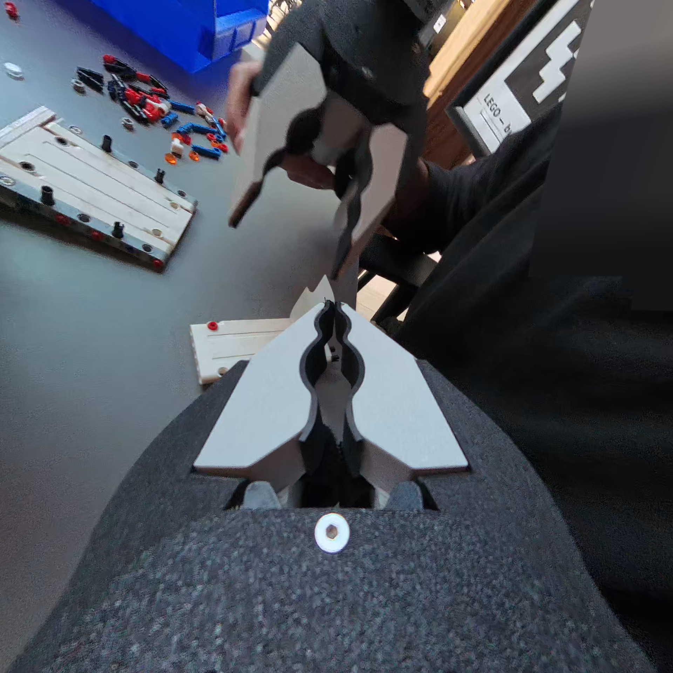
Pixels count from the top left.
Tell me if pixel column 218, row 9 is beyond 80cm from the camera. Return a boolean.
false
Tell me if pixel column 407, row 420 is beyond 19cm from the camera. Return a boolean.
false
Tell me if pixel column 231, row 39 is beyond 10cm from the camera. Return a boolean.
true
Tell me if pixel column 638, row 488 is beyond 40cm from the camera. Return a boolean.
false
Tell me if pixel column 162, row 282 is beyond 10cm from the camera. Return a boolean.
true
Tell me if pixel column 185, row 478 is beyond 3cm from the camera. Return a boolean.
true
